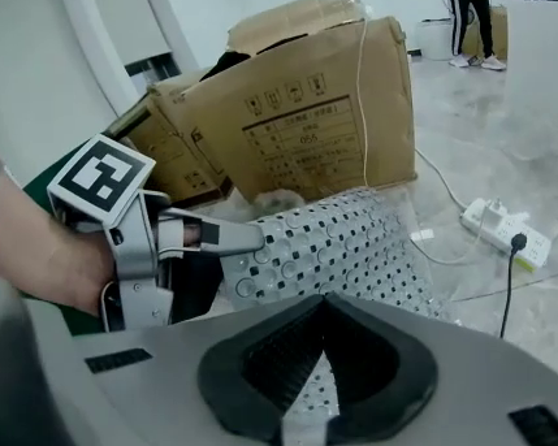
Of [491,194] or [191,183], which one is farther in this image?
[191,183]

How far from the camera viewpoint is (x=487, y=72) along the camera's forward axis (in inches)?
29.25

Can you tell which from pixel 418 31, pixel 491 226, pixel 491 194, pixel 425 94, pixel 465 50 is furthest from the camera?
pixel 418 31

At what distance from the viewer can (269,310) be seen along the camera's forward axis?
9.6cm

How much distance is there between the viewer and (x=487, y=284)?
254 mm

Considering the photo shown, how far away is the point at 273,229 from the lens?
22.6 centimetres

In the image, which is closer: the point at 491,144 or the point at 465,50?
the point at 491,144

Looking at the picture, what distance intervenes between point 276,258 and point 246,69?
1.340 feet

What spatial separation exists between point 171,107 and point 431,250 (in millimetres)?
928

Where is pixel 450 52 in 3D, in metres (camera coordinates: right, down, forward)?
(1.872, -1.949, 1.182)

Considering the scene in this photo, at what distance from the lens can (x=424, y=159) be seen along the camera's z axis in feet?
1.733

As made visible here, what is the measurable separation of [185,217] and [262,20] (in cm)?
87.9

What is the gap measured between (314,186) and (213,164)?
49.7 cm

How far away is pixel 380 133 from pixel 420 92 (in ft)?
3.275

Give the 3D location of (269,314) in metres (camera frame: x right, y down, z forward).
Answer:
(-0.005, 0.043, 0.091)

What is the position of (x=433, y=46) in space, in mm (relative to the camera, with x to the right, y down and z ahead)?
(1689, -2047, 1258)

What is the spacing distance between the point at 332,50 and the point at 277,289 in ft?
1.425

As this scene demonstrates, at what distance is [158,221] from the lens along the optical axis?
15.9 cm

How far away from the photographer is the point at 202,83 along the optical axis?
1.355 ft

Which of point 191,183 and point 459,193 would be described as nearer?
point 459,193

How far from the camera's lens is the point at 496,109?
19.15 inches

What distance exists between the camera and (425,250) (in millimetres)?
369

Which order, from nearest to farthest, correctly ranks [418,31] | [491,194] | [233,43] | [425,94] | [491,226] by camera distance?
[491,226] < [491,194] < [233,43] < [425,94] < [418,31]
